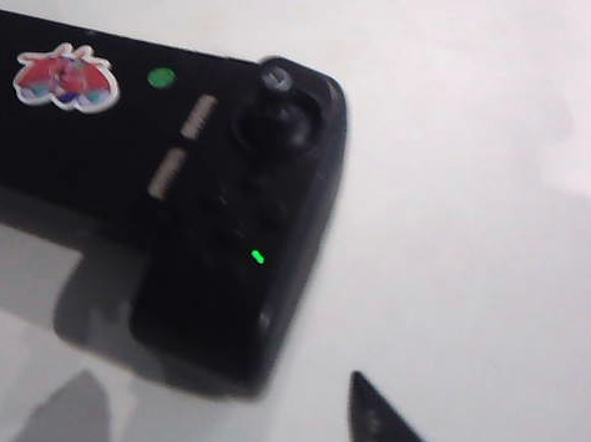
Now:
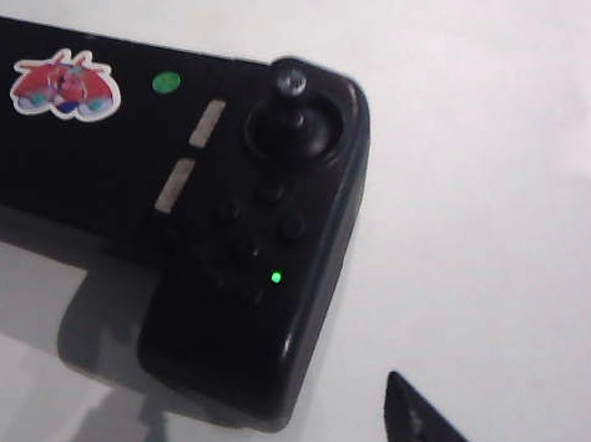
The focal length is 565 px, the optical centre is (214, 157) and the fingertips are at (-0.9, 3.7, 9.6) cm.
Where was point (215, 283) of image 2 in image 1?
[201, 261]
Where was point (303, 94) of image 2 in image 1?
[285, 89]
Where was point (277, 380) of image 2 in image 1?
[255, 350]
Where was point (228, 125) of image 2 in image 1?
[218, 118]
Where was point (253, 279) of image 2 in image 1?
[236, 258]
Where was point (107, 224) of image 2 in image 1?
[103, 207]
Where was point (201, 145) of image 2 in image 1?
[191, 136]
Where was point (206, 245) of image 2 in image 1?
[195, 227]
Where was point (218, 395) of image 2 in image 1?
[201, 362]
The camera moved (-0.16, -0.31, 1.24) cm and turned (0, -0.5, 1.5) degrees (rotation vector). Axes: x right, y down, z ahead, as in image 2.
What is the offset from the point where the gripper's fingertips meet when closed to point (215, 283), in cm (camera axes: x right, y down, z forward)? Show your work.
In image 1: (201, 261)
Lens distortion: small
Without the rotation = (201, 261) rotated by (0, 0.5, -1.5) degrees = (209, 261)
Parallax in y = 261 - 283 = -22 px
Pixels from centre = 261 - 157 = 104 px
Depth = (focal length · move down - pixels from centre · move ahead) / parallax = (565 · (-0.31) - 104 · 1.24) / (-22) = (-175.15 - 128.96) / (-22) = -304.11 / (-22) = 13.8 cm
Right of the camera = (x - centre x) · depth / focal length = (215 - 214) · 13.8 / 565 = 0.0 cm
Down from the camera = (y - centre y) · depth / focal length = (283 - 157) · 13.8 / 565 = 3.1 cm
From the fingertips = (right, down, depth) - fingertips = (0.0, 3.1, 13.8) - (-0.9, 3.7, 9.6) = (0.9, -0.6, 4.2) cm
Between the fingers? no
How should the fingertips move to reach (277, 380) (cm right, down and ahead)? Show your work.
In image 1: (255, 350)
Lens distortion: small
Without the rotation = (255, 350) rotated by (0, 0.5, -1.5) degrees = (265, 349)
Parallax in y = 349 - 380 = -31 px
Pixels from centre = 349 - 157 = 192 px
Depth = (focal length · move down - pixels from centre · move ahead) / parallax = (565 · (-0.31) - 192 · 1.24) / (-31) = (-175.15 - 238.08) / (-31) = -413.23 / (-31) = 13.3 cm
Right of the camera = (x - centre x) · depth / focal length = (277 - 214) · 13.3 / 565 = 1.5 cm
Down from the camera = (y - centre y) · depth / focal length = (380 - 157) · 13.3 / 565 = 5.2 cm
From the fingertips = (right, down, depth) - fingertips = (1.5, 5.2, 13.3) - (-0.9, 3.7, 9.6) = (2.4, 1.5, 3.7) cm
Between the fingers? no
